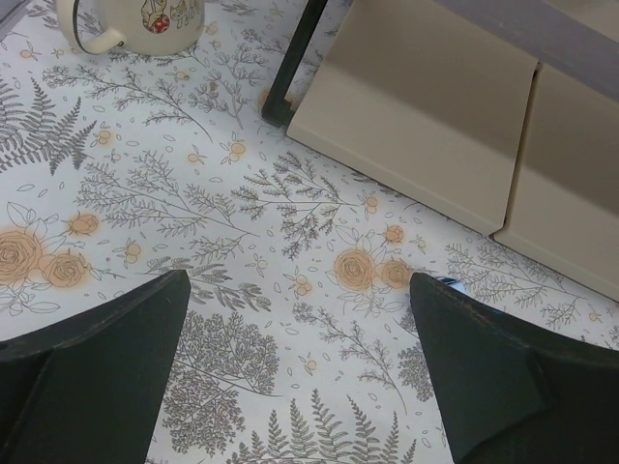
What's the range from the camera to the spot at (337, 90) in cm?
About 36.9 centimetres from the camera.
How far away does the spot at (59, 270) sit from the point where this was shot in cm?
About 29.4 centimetres.
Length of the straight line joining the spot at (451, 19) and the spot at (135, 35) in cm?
approx 34.7 centimetres
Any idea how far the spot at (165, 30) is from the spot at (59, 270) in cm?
Just about 22.8 centimetres.
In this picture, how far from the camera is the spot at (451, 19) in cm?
About 43.9 centimetres.
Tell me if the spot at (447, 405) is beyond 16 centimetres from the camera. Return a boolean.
False
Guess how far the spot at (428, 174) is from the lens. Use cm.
It's roughly 36.5 centimetres from the lens.
